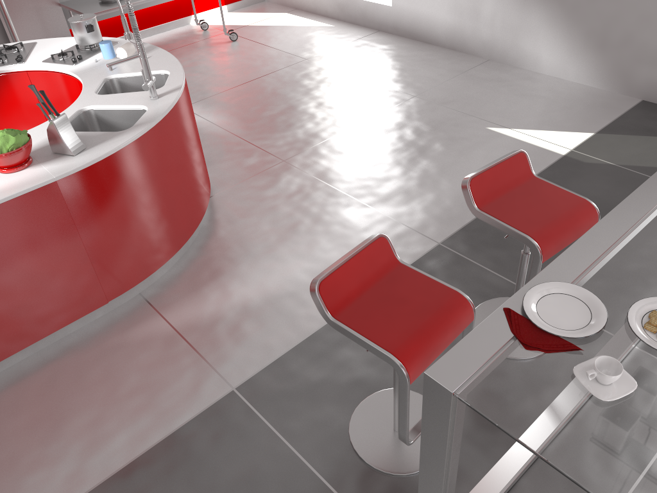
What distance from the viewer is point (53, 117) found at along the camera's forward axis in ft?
8.81

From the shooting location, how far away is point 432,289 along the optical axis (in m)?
2.03

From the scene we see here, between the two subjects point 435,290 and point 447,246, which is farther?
point 447,246

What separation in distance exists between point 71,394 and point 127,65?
6.93 feet

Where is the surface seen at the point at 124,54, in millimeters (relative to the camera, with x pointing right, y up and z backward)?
(-1321, 1238, -3677)

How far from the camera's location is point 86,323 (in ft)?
10.1

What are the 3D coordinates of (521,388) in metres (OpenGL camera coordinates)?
(0.46, -0.34, -1.36)

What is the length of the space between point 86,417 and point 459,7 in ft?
16.2

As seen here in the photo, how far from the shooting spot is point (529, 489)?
2191 millimetres

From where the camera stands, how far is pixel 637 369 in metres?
1.38

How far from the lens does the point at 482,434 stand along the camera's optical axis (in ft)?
7.85

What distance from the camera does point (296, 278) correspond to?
10.7 ft

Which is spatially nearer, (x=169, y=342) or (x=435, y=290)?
(x=435, y=290)

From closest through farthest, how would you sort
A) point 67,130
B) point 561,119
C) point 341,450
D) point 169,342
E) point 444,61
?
point 341,450, point 67,130, point 169,342, point 561,119, point 444,61

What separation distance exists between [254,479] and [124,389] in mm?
831

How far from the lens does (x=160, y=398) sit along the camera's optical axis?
2658 millimetres

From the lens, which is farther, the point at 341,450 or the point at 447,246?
the point at 447,246

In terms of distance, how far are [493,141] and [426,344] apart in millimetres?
2866

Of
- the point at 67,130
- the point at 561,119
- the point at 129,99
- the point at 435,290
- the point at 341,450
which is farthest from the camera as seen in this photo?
the point at 561,119

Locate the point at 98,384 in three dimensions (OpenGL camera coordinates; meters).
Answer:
(-1.11, -0.67, -2.75)

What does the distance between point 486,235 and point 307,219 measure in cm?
113

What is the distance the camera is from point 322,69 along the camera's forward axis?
5.73 meters

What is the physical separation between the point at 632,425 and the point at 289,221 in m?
2.67
